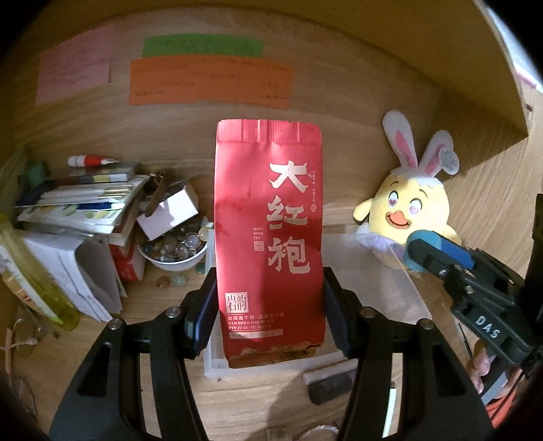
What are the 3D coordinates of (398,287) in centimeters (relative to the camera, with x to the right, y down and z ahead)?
(18.2, 9.8, 24.7)

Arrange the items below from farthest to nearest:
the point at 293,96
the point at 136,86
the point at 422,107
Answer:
the point at 422,107 → the point at 293,96 → the point at 136,86

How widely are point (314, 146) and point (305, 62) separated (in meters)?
0.204

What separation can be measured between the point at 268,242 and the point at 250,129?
5.6 cm

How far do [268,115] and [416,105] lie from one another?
0.948 feet

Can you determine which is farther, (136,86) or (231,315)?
(136,86)

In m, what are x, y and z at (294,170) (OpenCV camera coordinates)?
(0.011, -0.024, 0.100)

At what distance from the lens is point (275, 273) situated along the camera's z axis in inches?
3.82

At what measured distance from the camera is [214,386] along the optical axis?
16.3cm

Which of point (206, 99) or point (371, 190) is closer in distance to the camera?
point (206, 99)

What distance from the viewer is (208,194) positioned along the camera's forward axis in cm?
30.3

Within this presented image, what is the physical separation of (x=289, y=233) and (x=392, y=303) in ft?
0.830

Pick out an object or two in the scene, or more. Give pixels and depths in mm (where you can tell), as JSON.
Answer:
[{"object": "blue tape roll", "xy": [451, 251]}, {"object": "yellow-green bottle", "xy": [31, 278]}, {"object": "clear plastic box", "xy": [370, 282]}, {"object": "tall red tea bag", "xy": [268, 237], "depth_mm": 99}]

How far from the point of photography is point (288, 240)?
101 millimetres

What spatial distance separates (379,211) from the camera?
0.334 metres

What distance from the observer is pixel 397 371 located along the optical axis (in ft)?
0.612

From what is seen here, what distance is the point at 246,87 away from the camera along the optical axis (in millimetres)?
221

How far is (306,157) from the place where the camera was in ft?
0.328
